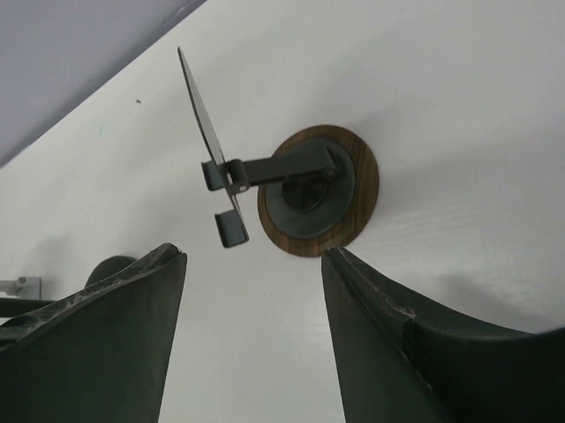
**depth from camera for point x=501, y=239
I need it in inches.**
About 7.8 inches.

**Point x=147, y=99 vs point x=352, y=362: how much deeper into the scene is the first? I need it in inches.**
About 12.8 inches.

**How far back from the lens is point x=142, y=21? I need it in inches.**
About 17.5 inches.

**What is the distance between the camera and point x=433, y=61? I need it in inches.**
About 9.4 inches.

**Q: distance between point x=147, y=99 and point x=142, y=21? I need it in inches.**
About 3.9 inches.

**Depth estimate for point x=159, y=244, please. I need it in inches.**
About 14.2 inches.

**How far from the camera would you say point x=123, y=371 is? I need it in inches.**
About 3.3 inches.

